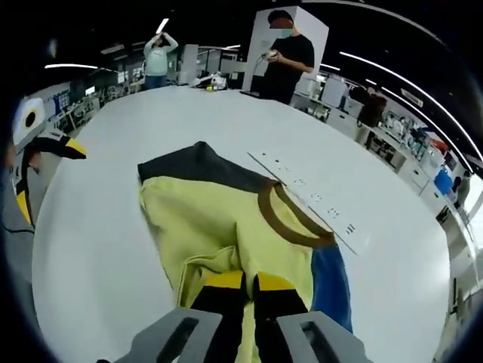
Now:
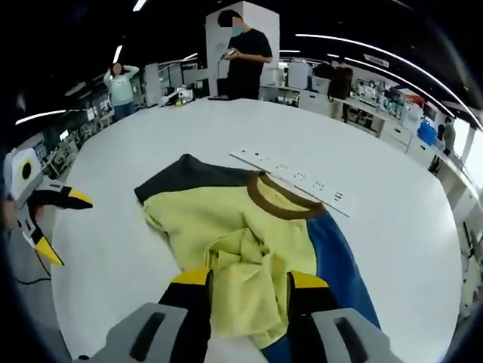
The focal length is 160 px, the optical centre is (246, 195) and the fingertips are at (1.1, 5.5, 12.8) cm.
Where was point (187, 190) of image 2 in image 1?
[193, 181]
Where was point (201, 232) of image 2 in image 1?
[194, 233]
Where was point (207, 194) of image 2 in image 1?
[213, 192]
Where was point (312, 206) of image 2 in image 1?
[323, 235]
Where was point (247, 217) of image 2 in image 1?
[249, 229]
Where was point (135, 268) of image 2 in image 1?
[114, 251]
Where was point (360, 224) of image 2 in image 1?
[365, 265]
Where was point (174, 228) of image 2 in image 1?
[167, 220]
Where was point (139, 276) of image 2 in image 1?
[117, 261]
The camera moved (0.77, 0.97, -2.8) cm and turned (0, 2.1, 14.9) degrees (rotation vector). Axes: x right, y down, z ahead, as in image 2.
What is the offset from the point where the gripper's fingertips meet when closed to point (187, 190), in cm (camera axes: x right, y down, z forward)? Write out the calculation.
Match in image 1: (193, 181)
Lens distortion: small
Without the rotation = (193, 181) rotated by (0, -2.1, -14.9) degrees = (185, 196)
Disparity in y = 196 - 190 = 6 px, too small to triangulate
Estimated depth ≈ 26.1 cm
Right of the camera ≈ -10.2 cm
Down from the camera ≈ -0.9 cm
From the fingertips = (right, down, depth) - fingertips = (-10.2, -0.9, 26.1) - (1.1, 5.5, 12.8) = (-11.3, -6.4, 13.3) cm
Between the fingers? no
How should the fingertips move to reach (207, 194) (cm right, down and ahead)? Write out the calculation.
Match in image 1: (213, 192)
Lens distortion: small
Without the rotation = (213, 192) rotated by (0, -2.1, -14.9) degrees = (207, 201)
Disparity in y = 201 - 194 = 7 px, too small to triangulate
Estimated depth ≈ 25.0 cm
Right of the camera ≈ -6.3 cm
Down from the camera ≈ -0.1 cm
From the fingertips = (right, down, depth) - fingertips = (-6.3, -0.1, 25.0) - (1.1, 5.5, 12.8) = (-7.4, -5.6, 12.2) cm
Between the fingers? no
